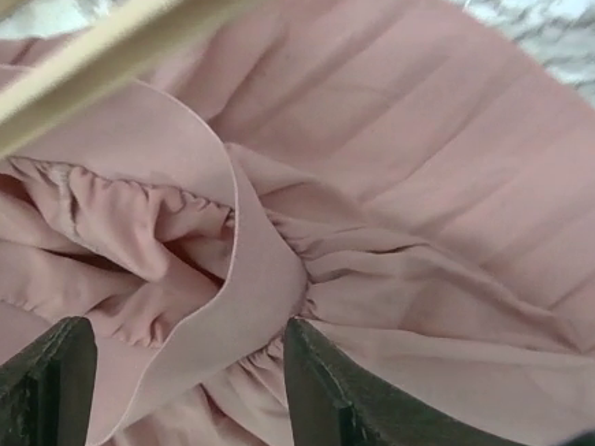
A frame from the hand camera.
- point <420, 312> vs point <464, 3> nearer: point <420, 312>
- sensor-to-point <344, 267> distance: 9.6 inches
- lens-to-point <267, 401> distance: 9.8 inches
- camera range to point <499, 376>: 9.3 inches
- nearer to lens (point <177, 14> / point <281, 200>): point <177, 14>
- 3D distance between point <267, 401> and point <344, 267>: 2.6 inches
